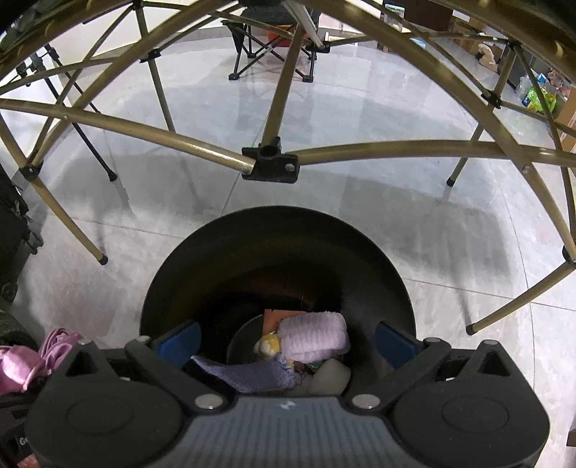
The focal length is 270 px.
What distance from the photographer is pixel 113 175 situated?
0.625m

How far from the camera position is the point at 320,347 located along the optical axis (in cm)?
32.9

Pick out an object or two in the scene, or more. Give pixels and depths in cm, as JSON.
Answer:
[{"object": "fluffy lilac towel roll", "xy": [311, 336], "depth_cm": 33.4}]

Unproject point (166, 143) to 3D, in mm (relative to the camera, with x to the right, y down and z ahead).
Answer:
(-103, -98, 192)

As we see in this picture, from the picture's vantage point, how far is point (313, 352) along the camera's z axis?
0.331 m

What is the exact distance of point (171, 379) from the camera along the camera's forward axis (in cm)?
6.5

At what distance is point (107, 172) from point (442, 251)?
0.907 metres

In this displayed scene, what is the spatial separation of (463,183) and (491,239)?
7.84 inches

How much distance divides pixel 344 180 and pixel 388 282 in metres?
0.465

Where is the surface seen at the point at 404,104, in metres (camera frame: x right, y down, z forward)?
(0.456, -0.620, 0.855)

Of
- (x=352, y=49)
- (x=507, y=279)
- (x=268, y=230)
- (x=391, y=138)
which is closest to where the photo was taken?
(x=268, y=230)

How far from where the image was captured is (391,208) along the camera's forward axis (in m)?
0.590

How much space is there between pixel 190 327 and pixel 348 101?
968 mm

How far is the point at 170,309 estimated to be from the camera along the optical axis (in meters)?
0.227

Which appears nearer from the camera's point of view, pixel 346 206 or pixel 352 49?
pixel 346 206

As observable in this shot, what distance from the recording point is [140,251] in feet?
1.725

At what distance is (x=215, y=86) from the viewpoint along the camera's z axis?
0.879 metres

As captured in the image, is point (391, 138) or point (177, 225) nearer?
point (177, 225)
